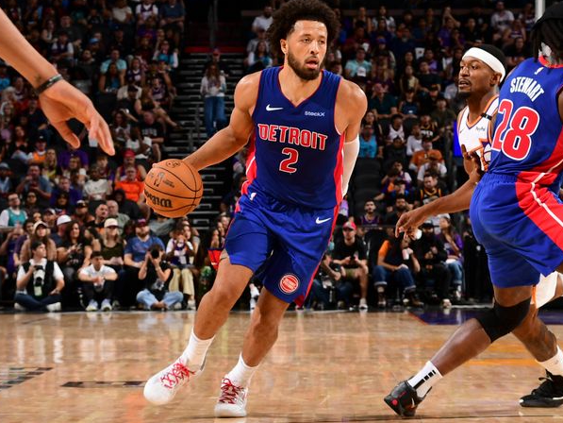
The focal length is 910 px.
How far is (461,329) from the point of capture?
182 inches

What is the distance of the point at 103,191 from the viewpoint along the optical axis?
46.4 feet

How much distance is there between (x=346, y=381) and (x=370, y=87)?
38.1ft

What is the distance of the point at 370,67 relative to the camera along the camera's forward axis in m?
17.1

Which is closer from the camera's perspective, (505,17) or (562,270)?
(562,270)

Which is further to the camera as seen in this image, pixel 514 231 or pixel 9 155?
pixel 9 155

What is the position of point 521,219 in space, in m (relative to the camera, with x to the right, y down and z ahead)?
(1.10, 0.04, 4.17)

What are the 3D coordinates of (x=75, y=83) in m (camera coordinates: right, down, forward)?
(-3.81, -2.37, 16.91)

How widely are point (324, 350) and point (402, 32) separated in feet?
38.3

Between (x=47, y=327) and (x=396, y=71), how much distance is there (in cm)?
977

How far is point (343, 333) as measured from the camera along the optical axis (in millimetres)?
8910

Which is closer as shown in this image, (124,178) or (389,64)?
(124,178)

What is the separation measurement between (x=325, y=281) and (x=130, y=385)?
7009 millimetres

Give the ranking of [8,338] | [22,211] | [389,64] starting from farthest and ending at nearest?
[389,64] > [22,211] > [8,338]

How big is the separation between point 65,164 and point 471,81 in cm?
1101

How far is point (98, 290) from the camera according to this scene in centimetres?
1257

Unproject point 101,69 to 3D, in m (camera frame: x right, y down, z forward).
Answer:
(-3.38, -2.66, 17.12)

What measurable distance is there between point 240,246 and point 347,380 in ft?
4.96

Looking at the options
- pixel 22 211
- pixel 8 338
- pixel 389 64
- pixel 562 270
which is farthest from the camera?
pixel 389 64

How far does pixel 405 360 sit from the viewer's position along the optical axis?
668 centimetres

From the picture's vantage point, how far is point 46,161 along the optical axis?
48.5 feet

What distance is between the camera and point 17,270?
41.9 ft

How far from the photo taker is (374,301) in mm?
12679
